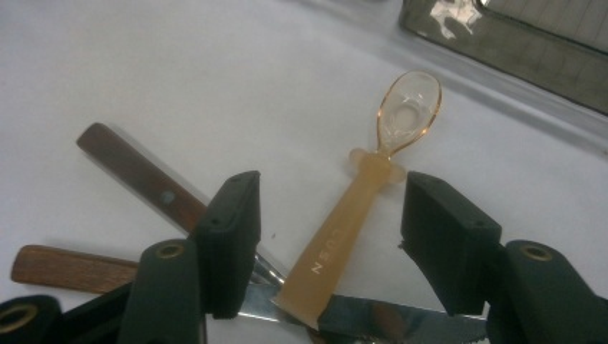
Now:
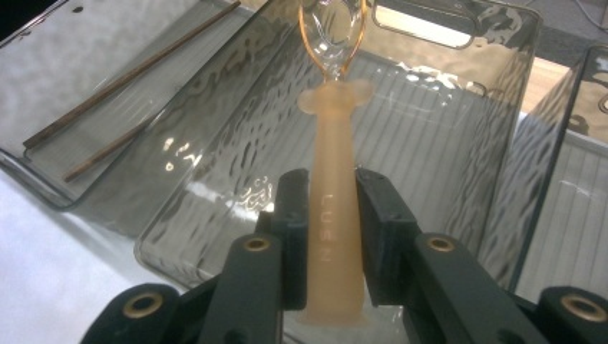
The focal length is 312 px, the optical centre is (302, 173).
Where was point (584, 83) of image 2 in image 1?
out of view
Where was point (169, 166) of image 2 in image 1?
out of view
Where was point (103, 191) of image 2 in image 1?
out of view
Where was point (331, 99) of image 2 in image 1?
moved
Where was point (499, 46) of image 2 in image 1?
out of view
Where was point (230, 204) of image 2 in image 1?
out of view
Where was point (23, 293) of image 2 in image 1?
out of view
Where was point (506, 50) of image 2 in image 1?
out of view
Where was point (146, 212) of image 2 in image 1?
out of view
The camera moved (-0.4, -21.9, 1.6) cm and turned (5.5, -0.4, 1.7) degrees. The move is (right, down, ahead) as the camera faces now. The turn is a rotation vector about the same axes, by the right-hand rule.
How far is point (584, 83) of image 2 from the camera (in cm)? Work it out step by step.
Match in image 1: out of view, so can't triangulate
Depth by eye ~ 22.1 cm
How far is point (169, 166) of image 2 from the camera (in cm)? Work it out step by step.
Match in image 1: out of view, so can't triangulate
Depth by eye ~ 22.0 cm
